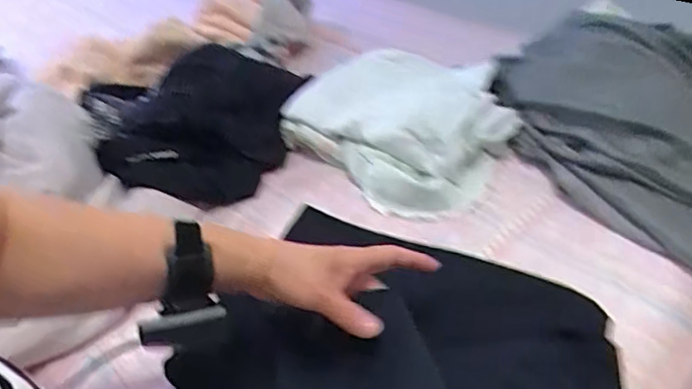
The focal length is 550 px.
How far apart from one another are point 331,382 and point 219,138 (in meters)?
0.384

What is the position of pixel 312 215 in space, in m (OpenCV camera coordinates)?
(-0.042, 0.025, 0.670)

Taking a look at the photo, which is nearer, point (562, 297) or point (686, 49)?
point (562, 297)

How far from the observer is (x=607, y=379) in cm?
49.1

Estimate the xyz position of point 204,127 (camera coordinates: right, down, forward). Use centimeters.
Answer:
(-18.7, -8.9, 72.1)

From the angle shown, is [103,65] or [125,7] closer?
[103,65]

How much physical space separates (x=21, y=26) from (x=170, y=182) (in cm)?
74.0

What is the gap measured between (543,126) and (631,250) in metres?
0.189

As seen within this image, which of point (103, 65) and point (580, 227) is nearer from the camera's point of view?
point (580, 227)

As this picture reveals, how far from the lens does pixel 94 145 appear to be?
2.207 ft

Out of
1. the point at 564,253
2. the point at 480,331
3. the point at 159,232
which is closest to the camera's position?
the point at 159,232

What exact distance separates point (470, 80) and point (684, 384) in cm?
43.2

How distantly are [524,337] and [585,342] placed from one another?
55mm

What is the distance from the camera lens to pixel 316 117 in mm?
953

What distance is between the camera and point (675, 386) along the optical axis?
511 millimetres

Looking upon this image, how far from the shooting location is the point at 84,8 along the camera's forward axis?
111.3 cm

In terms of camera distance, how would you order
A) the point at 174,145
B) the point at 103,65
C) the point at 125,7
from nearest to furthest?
the point at 174,145 < the point at 103,65 < the point at 125,7

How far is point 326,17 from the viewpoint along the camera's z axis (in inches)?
38.47

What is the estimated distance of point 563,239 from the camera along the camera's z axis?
0.640 meters

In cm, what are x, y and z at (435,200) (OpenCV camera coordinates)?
(10.8, 0.7, 65.7)

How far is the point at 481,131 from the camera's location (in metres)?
0.761

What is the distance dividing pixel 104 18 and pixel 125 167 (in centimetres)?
55.3

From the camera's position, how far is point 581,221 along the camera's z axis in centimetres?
65.5
